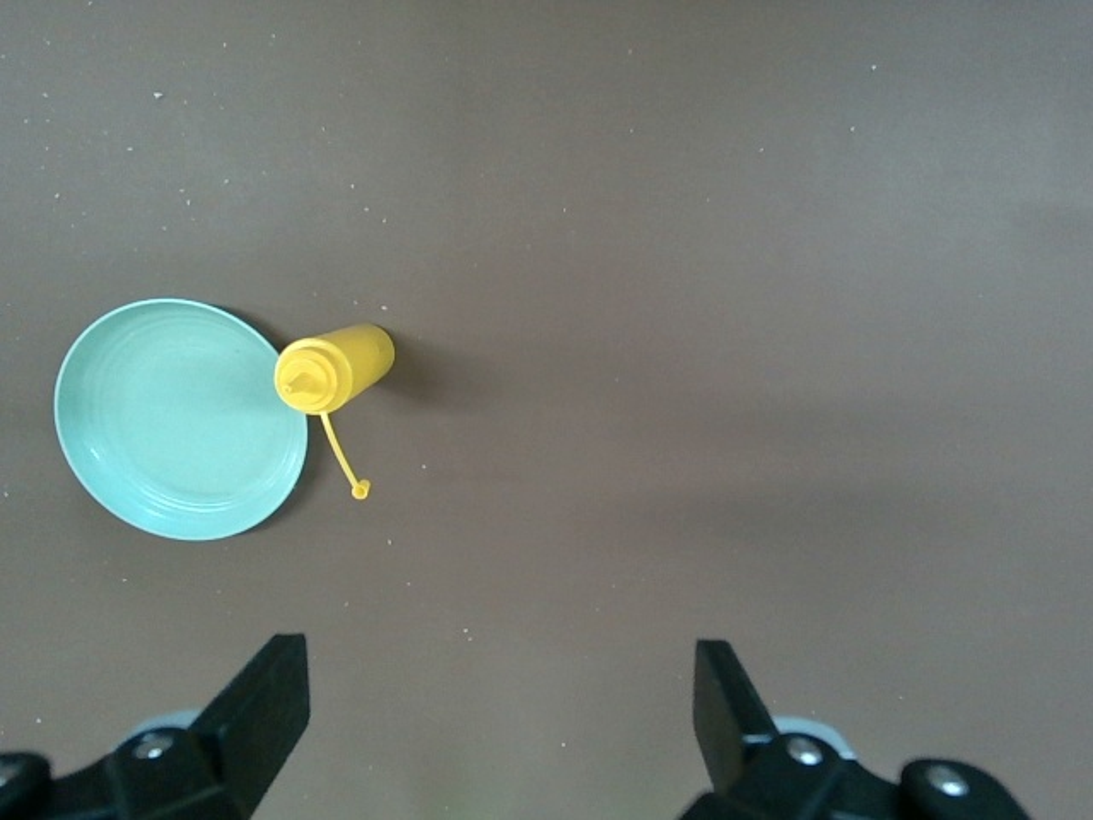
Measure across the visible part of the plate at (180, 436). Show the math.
Real size ≈ 19.8 cm
Opposite edges: (126, 306), (229, 535)
Size in pixels = √((229 − 126)² + (535 − 306)²) = 251 px
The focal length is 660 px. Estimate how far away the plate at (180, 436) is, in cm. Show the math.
Distance from the camera = focal length × real size / size in pixels = 660 × 19.8 / 251 = 52.1 cm
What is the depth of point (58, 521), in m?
0.566
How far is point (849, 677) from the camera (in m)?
0.618
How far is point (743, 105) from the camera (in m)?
0.505
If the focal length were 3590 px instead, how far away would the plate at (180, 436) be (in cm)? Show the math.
Distance from the camera = focal length × real size / size in pixels = 3590 × 19.8 / 251 = 283.2 cm
